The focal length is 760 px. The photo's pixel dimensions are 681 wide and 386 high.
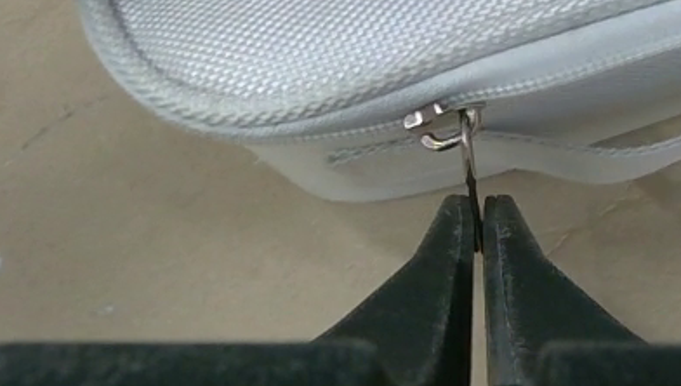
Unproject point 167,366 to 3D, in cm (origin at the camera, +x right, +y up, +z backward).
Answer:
(-0.7, -0.8, -3.7)

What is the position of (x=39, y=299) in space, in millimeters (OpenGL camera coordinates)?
(-83, -29, -235)

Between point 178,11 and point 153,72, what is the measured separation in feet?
0.039

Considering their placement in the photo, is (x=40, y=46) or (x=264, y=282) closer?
(x=264, y=282)

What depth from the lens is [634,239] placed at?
19.4cm

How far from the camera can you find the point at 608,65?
11.9cm

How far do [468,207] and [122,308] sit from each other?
13.0 cm

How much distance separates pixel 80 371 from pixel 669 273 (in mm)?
182

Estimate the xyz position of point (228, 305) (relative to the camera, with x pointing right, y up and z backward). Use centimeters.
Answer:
(-2.9, -3.0, -22.0)

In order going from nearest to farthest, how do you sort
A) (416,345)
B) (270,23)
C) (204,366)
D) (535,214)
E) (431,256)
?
(204,366) → (416,345) → (431,256) → (270,23) → (535,214)

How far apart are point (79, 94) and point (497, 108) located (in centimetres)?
15.7

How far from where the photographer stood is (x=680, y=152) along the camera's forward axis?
0.599 ft

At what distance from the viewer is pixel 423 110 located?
0.406ft

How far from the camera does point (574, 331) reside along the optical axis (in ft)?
0.259

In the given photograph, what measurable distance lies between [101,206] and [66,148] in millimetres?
22

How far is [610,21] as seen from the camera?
0.380 ft

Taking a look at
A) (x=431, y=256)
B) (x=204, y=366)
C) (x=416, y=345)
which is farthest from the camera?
(x=431, y=256)

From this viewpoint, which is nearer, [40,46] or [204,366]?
[204,366]

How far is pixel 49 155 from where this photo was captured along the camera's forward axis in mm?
244

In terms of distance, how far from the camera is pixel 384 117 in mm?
126

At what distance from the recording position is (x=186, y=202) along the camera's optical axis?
0.229 metres

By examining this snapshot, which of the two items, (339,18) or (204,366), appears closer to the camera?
(204,366)

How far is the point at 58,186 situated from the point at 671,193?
0.177 m
